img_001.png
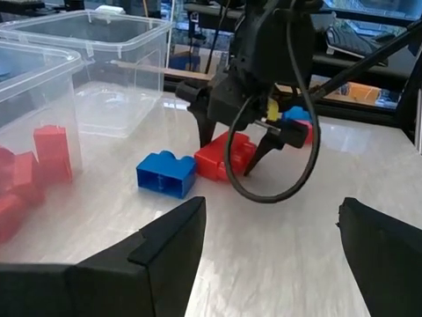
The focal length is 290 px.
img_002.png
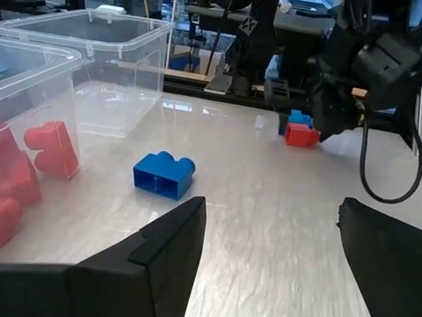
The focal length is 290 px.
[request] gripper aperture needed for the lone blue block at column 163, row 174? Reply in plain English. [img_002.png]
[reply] The lone blue block at column 163, row 174 is roughly 0.072 m across.
